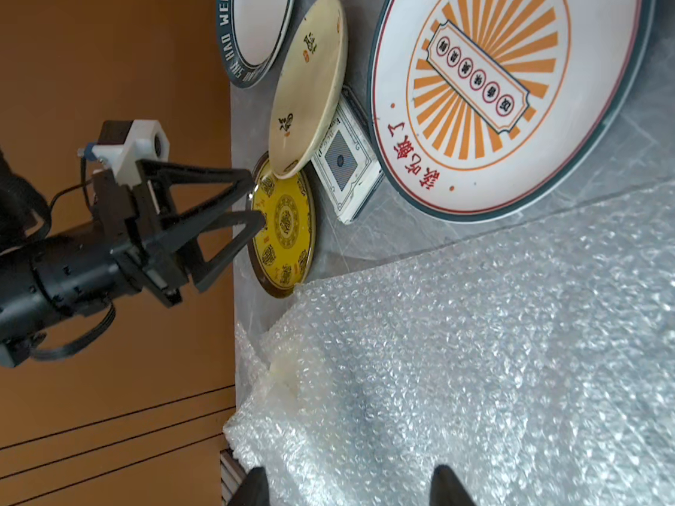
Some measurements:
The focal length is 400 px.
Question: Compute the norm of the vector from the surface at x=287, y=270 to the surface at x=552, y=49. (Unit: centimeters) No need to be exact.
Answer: about 31 centimeters

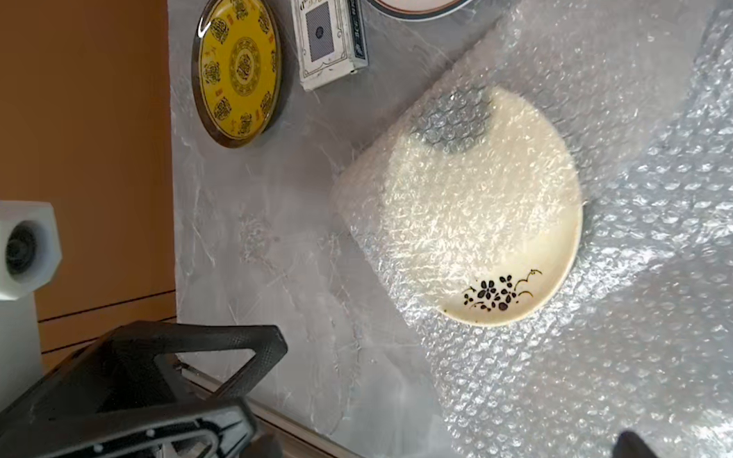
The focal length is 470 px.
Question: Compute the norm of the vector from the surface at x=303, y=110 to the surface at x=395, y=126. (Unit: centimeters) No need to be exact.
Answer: about 11 centimeters

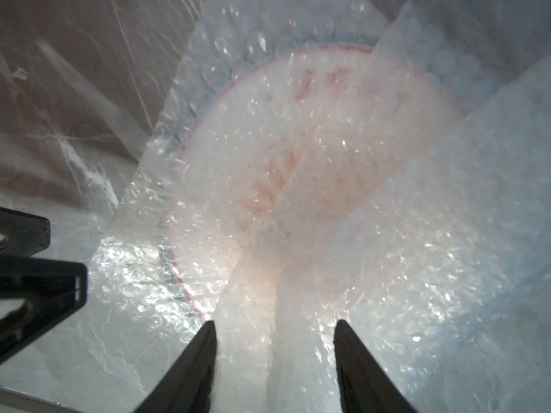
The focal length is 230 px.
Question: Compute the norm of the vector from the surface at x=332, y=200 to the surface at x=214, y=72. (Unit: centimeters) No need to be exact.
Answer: about 10 centimeters

